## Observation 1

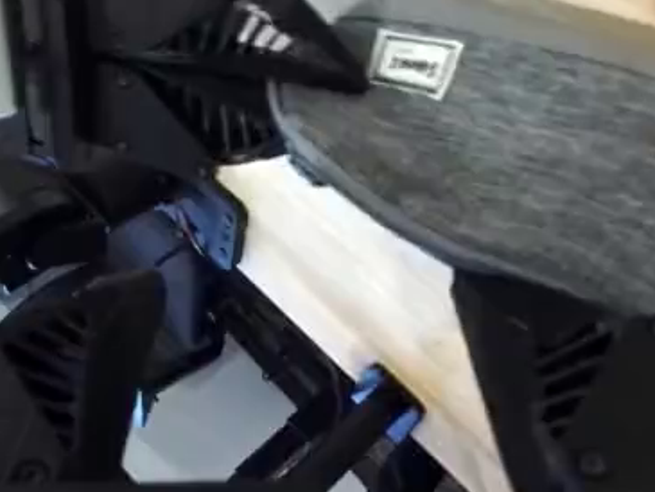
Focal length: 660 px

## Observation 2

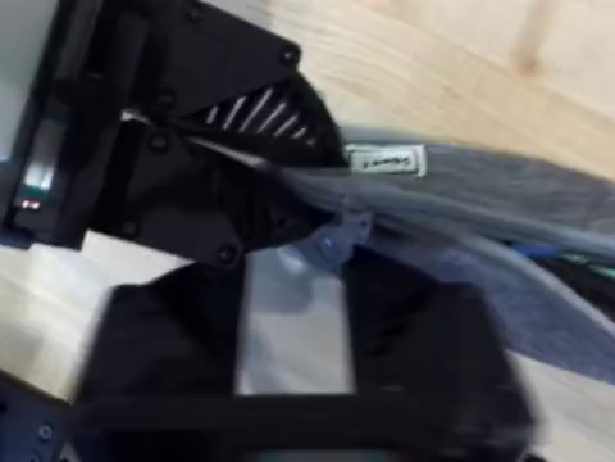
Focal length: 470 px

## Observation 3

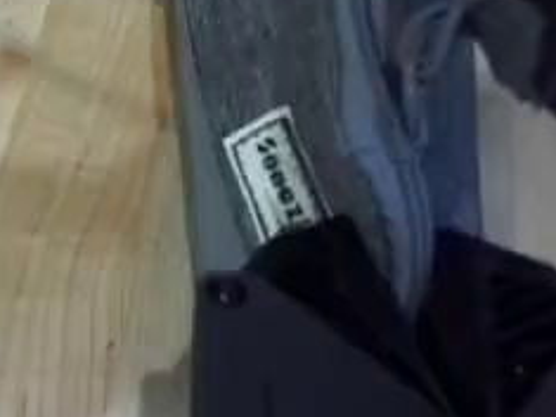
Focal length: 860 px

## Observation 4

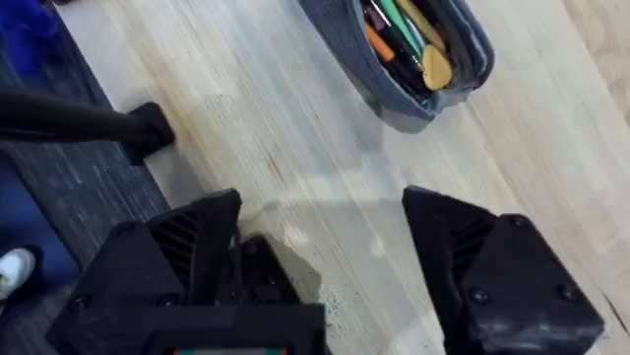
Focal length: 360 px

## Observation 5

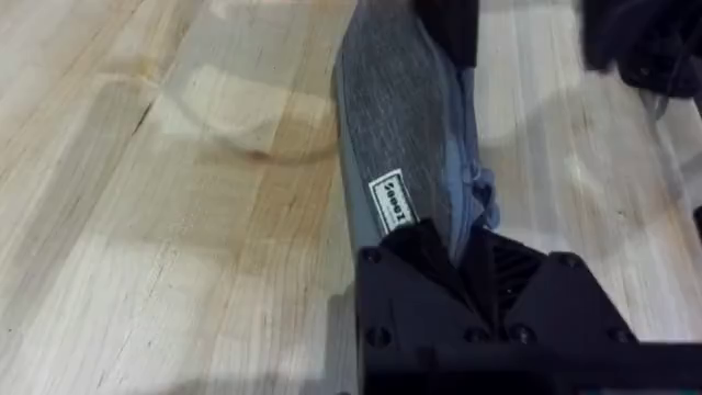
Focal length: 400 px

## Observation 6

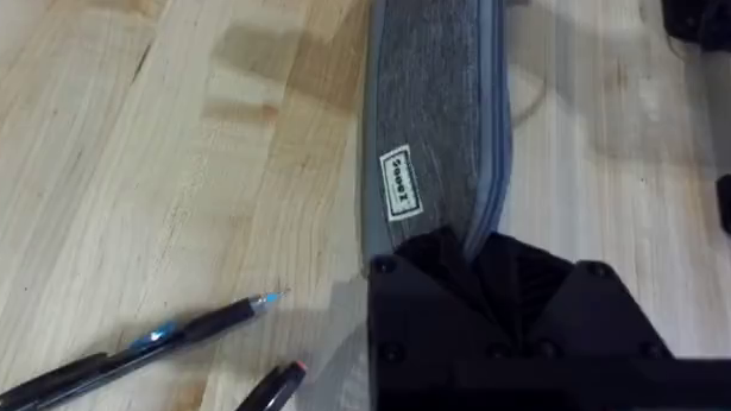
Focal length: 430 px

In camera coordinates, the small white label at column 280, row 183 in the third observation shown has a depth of 22 cm.
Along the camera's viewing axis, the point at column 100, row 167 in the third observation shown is 26 cm out.
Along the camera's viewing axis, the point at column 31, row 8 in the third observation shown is 28 cm out.
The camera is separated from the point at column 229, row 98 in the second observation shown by 16 cm.
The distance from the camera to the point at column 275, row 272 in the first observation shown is 47 cm.
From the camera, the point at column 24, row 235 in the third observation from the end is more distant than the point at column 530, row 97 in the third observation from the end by 86 cm.
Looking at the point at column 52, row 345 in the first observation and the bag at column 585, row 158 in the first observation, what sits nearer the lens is the point at column 52, row 345 in the first observation.
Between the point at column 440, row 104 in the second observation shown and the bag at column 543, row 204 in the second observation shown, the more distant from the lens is the point at column 440, row 104 in the second observation shown.
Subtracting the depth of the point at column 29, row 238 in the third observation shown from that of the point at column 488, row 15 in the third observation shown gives -7 cm.
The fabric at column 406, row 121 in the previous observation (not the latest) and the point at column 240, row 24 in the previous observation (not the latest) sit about 20 cm from each other.
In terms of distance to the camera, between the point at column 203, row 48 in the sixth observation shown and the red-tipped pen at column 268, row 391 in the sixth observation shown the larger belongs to the point at column 203, row 48 in the sixth observation shown.
